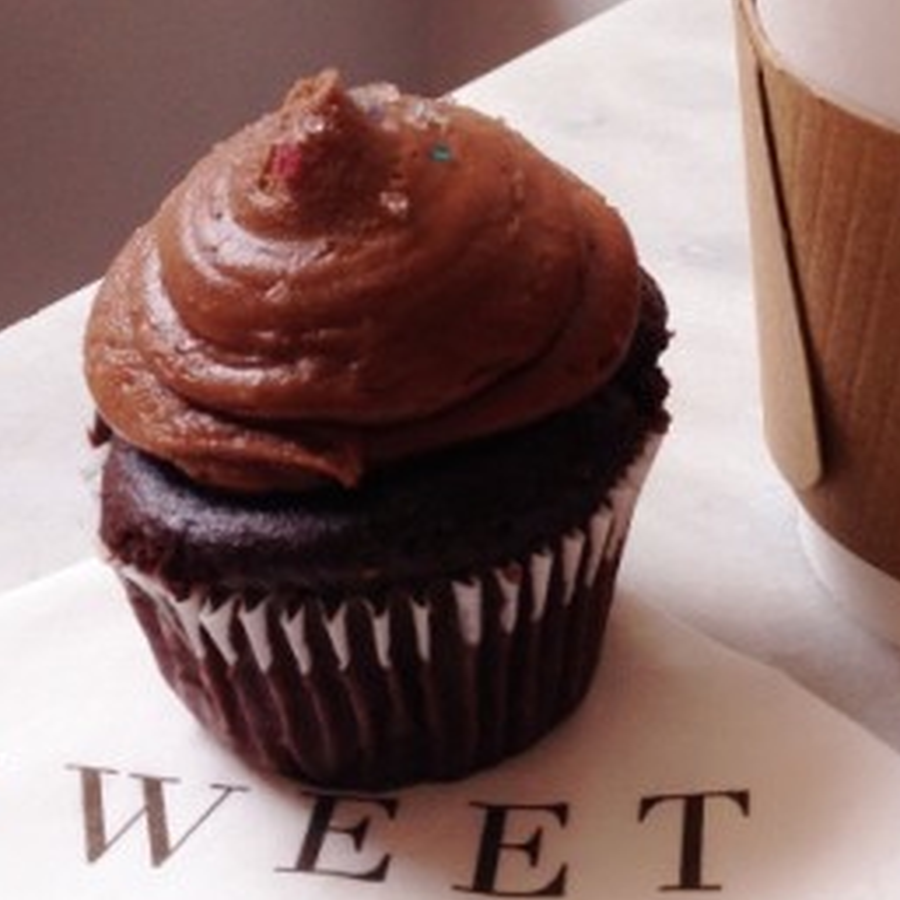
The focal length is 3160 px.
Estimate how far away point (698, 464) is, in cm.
40.8
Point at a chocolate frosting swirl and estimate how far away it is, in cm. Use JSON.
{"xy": [358, 295], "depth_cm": 33.0}
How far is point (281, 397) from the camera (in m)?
0.327
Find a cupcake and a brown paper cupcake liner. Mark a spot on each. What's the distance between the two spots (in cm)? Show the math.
Cupcake: at (372, 435), depth ≈ 33.1 cm
Brown paper cupcake liner: at (397, 660), depth ≈ 34.1 cm
Offset in the image plane ≈ 2.5 cm
Depth offset = 34.1 − 33.1 = 1.0 cm
Straight-line distance = √(offset in the image plane² + depth offset²) = √(2.5² + 1.0²) = 2.7 cm
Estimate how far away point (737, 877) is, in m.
0.333
